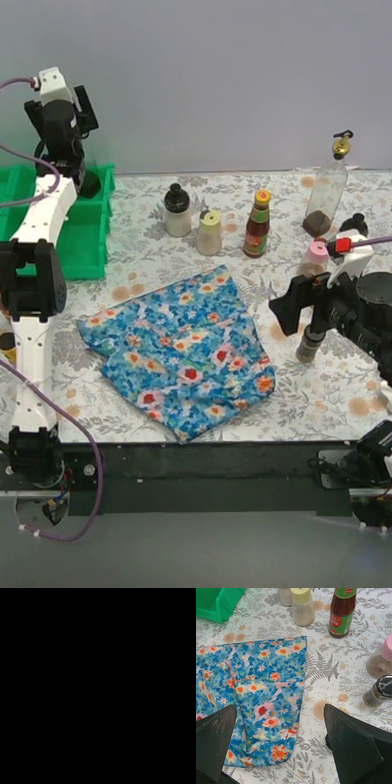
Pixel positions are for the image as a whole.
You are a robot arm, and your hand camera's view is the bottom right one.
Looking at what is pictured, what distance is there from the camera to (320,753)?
353mm

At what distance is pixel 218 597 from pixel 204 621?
0.135 metres

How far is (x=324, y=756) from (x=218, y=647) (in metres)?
0.421

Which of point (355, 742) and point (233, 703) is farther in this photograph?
point (233, 703)

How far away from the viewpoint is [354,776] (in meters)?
0.090

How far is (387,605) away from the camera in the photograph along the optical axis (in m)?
0.449

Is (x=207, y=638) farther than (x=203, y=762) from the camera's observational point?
Yes

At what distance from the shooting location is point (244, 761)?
1.068 feet

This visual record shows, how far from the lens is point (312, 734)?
0.369 metres

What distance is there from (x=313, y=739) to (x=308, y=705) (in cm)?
8.0

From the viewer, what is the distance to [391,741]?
67 mm

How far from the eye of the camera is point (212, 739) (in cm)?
9.3

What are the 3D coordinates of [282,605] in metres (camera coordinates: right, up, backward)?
(-0.036, 0.257, -0.508)

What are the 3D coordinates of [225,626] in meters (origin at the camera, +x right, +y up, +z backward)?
(-0.227, 0.198, -0.518)

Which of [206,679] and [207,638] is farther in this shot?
[207,638]

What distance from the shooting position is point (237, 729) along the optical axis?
0.351m
